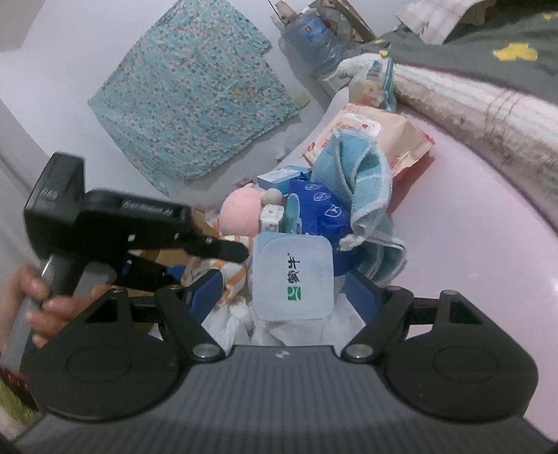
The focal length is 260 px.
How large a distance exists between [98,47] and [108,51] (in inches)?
4.76

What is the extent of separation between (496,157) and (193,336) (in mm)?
268

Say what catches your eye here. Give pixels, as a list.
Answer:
- white pack (291, 277)

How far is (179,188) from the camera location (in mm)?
1906

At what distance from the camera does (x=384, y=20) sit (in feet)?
4.197

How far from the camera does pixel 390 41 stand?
50.5cm

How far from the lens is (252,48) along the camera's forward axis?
1.440 meters

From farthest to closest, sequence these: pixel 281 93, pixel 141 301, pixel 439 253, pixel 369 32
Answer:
pixel 281 93, pixel 369 32, pixel 439 253, pixel 141 301

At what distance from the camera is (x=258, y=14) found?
130.3 cm

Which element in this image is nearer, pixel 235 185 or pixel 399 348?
pixel 399 348

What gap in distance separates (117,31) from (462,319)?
219.8 centimetres

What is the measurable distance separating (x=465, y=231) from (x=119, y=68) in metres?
2.120

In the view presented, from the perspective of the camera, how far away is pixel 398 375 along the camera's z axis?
0.146 feet

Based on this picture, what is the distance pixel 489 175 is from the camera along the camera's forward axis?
7.38 inches

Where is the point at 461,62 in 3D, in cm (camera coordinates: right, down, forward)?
(25.5, -21.7, 25.3)

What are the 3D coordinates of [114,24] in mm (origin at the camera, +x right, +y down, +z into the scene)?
(-1225, -1394, 1195)

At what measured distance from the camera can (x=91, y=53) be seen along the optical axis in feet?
4.163

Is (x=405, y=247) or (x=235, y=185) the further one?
(x=235, y=185)
